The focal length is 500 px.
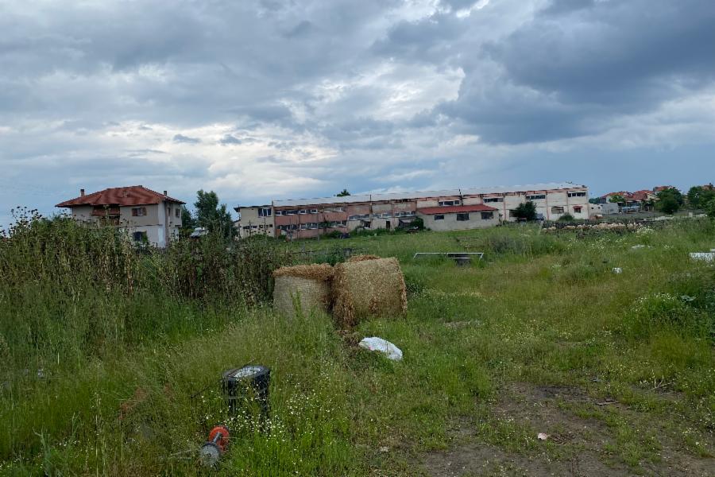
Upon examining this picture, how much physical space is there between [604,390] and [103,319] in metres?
5.87

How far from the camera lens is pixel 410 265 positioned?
1412cm

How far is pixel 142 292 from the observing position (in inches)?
284

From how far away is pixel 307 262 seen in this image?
9914 millimetres

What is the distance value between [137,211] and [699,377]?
4251cm

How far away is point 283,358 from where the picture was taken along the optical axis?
199 inches

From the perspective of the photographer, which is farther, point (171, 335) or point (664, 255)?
point (664, 255)

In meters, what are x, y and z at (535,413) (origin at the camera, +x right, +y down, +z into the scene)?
(1.71, 1.68, 4.76)

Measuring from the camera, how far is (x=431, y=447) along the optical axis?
13.5 ft

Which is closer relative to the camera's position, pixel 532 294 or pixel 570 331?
pixel 570 331

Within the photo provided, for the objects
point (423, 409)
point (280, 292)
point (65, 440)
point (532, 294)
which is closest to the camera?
point (65, 440)

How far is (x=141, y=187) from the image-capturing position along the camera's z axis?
145 ft

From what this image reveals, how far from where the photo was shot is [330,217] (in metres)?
53.5

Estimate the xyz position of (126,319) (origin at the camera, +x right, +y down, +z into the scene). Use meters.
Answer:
(-3.08, 1.09, 6.62)

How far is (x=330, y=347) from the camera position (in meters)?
5.99

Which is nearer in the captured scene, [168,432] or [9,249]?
[168,432]

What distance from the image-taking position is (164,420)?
4164 millimetres

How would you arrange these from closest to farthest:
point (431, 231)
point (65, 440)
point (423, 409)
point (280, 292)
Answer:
point (65, 440), point (423, 409), point (280, 292), point (431, 231)

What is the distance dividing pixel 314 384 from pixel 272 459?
1.26 meters

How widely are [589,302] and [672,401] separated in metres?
3.76

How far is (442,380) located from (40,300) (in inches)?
198

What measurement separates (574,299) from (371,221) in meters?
44.9

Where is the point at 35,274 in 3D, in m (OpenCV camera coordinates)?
(-4.53, 0.51, 6.97)
